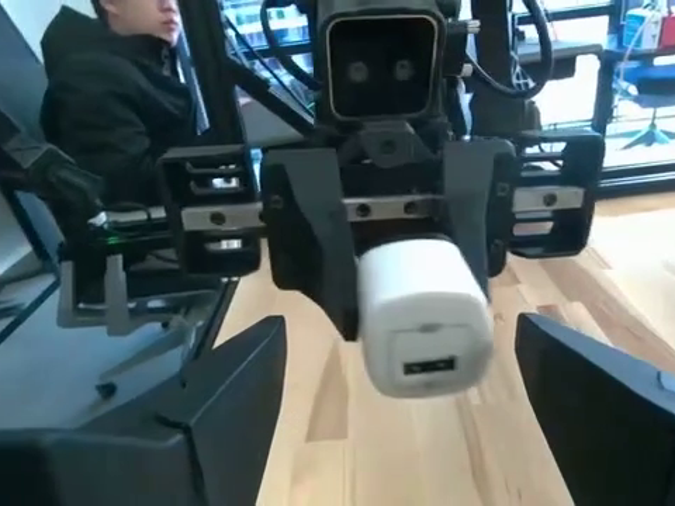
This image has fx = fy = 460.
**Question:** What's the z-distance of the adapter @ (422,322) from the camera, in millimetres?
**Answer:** 100mm.

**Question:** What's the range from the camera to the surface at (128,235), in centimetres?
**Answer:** 68.7cm.

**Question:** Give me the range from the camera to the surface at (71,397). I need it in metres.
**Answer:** 1.652m.

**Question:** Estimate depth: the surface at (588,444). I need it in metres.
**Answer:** 0.076m.

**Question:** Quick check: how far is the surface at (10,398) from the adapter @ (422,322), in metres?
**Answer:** 2.057m.

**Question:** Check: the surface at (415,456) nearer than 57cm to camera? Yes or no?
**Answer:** Yes.

